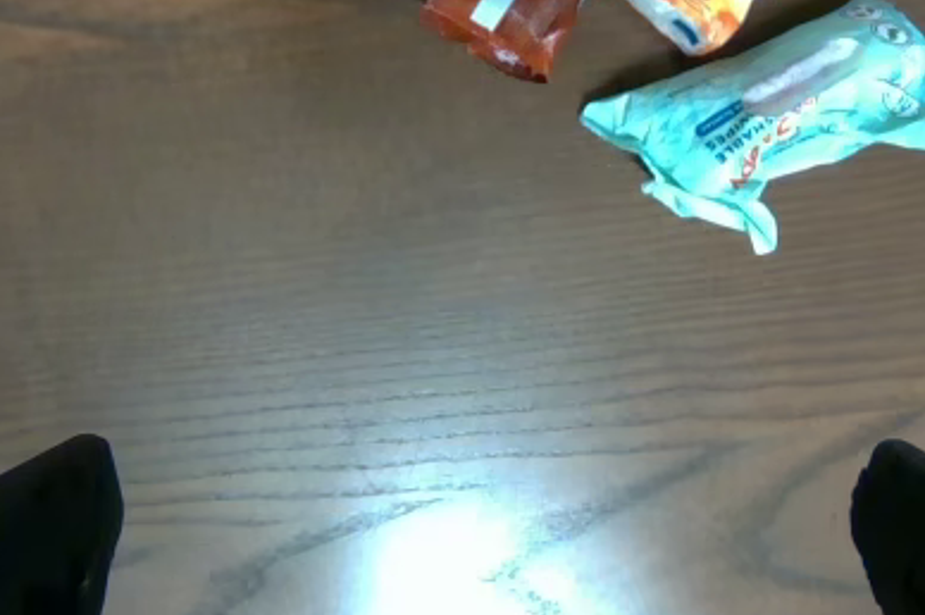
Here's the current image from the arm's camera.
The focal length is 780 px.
For the gripper to line up with the orange stick packet at <506, 5>, what vertical move in the gripper's own frame is needed? Tell me briefly.
Offset is 1.9 cm up.
How far does the camera sit from the orange stick packet at <506, 5>? Tell me briefly.
26.2 cm.
Relative to the gripper, how far over to the left or right is the orange stick packet at <506, 5>? Tell me briefly.
From here, 0.9 cm to the right.
